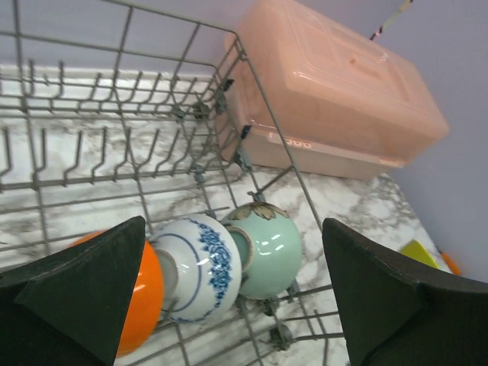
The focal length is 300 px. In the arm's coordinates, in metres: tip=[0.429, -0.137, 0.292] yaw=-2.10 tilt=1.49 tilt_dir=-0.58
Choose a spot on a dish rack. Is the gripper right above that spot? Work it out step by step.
Dish rack: at (104, 146)
Where the gripper would land: (158, 292)
Error right in the image ≈ -0.083 m
Error up in the image ≈ 0.204 m
Image right, in the arm's axes = (cos(yaw), sin(yaw)) = (cos(-2.10), sin(-2.10)) = (-0.505, -0.863)
Image up, in the arm's axes = (-sin(yaw), cos(yaw)) = (0.863, -0.505)
Move = error right × image right + error up × image up = -0.083 × (-0.505, -0.863) + 0.204 × (0.863, -0.505) = (0.218, -0.031) m
New position = tip + move = (0.429, -0.137) + (0.218, -0.031) = (0.647, -0.168) m
Distance to move = √(0.218² + (-0.031)²) = 0.220 m
Lined up (within 0.02 m)? 0.220 ≥ 0.02, so no
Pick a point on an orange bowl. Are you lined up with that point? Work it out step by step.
Orange bowl: at (146, 300)
Where the gripper would land: (158, 292)
Error right in the image ≈ -0.008 m
Error up in the image ≈ -0.007 m
Image right, in the arm's axes = (cos(yaw), sin(yaw)) = (cos(-2.10), sin(-2.10)) = (-0.505, -0.863)
Image up, in the arm's axes = (-sin(yaw), cos(yaw)) = (0.863, -0.505)
Move = error right × image right + error up × image up = -0.008 × (-0.505, -0.863) + (-0.007) × (0.863, -0.505) = (-0.002, 0.010) m
New position = tip + move = (0.429, -0.137) + (-0.002, 0.010) = (0.427, -0.127) m
Distance to move = √((-0.002)² + 0.010²) = 0.010 m
Lined up (within 0.02 m)? 0.010 < 0.02, so yes
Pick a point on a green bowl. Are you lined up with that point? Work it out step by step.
Green bowl: at (264, 234)
Where the gripper would land: (158, 292)
Error right in the image ≈ 0.104 m
Error up in the image ≈ 0.075 m
Image right, in the arm's axes = (cos(yaw), sin(yaw)) = (cos(-2.10), sin(-2.10)) = (-0.505, -0.863)
Image up, in the arm's axes = (-sin(yaw), cos(yaw)) = (0.863, -0.505)
Move = error right × image right + error up × image up = 0.104 × (-0.505, -0.863) + 0.075 × (0.863, -0.505) = (0.012, -0.128) m
New position = tip + move = (0.429, -0.137) + (0.012, -0.128) = (0.441, -0.265) m
Distance to move = √(0.012² + (-0.128)²) = 0.129 m
Lined up (within 0.02 m)? 0.129 ≥ 0.02, so no
